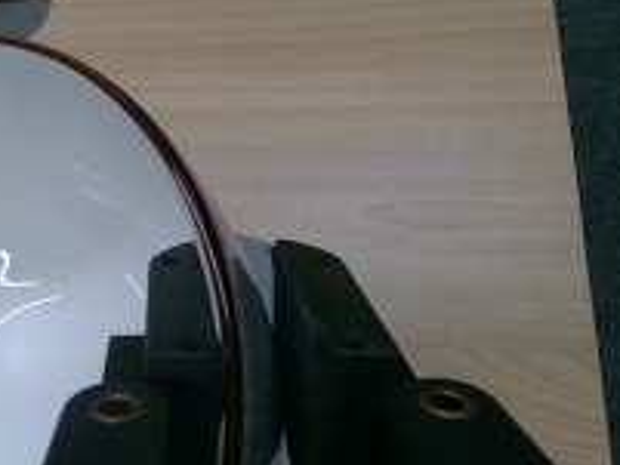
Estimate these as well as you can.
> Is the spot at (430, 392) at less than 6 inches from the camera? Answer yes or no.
Yes
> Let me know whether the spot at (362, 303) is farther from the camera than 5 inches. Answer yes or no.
No
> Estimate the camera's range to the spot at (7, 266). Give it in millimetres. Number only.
162
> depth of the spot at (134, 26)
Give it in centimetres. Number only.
31
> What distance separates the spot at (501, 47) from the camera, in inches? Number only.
12
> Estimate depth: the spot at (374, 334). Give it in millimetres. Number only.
81
